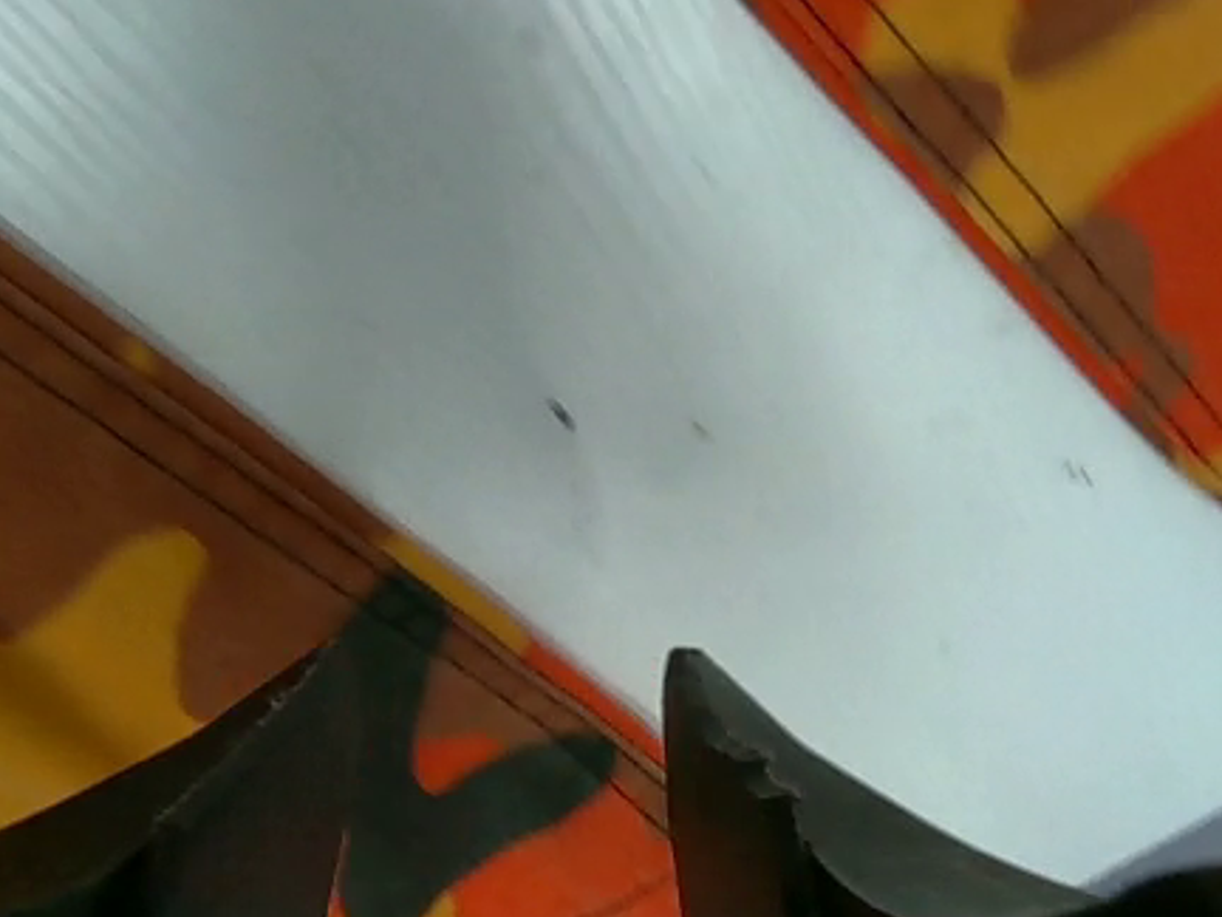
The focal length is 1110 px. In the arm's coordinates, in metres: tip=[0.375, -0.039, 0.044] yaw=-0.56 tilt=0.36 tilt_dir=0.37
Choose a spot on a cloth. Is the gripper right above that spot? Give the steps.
Cloth: at (1166, 75)
Where the gripper would land: (477, 551)
Offset right in the image ≈ 0.096 m
Offset up in the image ≈ 0.067 m
Image right, in the arm's axes = (cos(yaw), sin(yaw)) = (cos(-0.56), sin(-0.56)) = (0.847, -0.531)
Image up, in the arm's axes = (-sin(yaw), cos(yaw)) = (0.531, 0.847)
Move = offset right · image right + offset up · image up = 0.096 · (0.847, -0.531) + 0.067 · (0.531, 0.847) = (0.117, 0.006) m
Target = tip + move = (0.375, -0.039) + (0.117, 0.006) = (0.492, -0.033) m
Length of the move = √(0.117² + 0.006²) = 0.117 m
Lined up (within 0.02 m)? 0.117 ≥ 0.02, so no
